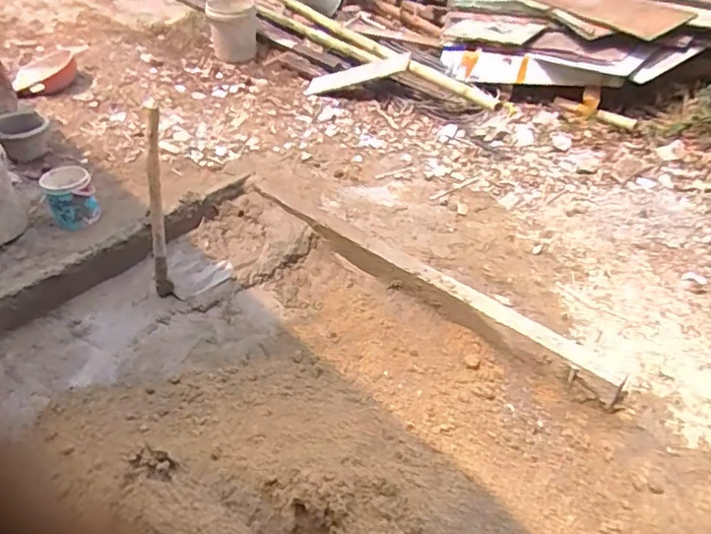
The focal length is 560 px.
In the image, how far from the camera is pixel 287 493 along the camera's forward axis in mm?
865

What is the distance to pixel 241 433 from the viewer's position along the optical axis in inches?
47.59

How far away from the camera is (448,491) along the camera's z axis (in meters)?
1.022

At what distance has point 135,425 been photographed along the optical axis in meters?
1.468

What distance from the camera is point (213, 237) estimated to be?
209.2 centimetres

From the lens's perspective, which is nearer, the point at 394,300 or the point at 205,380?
the point at 205,380

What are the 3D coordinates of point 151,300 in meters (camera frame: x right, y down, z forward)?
(-0.689, 0.111, 1.893)

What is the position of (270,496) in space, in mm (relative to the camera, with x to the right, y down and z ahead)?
(-137, 368, 902)

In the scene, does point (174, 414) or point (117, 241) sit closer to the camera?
point (174, 414)

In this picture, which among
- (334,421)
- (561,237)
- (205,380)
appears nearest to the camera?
(334,421)

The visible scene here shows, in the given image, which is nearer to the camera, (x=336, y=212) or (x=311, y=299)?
(x=311, y=299)

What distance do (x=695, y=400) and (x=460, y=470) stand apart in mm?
845

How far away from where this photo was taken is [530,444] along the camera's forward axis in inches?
54.74

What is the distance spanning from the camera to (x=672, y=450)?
1.440 meters

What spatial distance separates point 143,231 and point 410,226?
0.979m

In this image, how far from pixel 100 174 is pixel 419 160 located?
1.410 m

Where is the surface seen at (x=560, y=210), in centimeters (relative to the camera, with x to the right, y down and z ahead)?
(82.6, -22.8, 225.9)

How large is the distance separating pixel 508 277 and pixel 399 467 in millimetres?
1031

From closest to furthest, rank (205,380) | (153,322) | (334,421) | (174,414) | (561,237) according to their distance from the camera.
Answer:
(334,421) < (174,414) < (205,380) < (153,322) < (561,237)

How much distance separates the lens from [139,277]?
201.1cm

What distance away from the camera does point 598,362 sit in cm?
154.1

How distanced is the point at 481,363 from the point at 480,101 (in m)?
1.446

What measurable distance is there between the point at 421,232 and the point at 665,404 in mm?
991
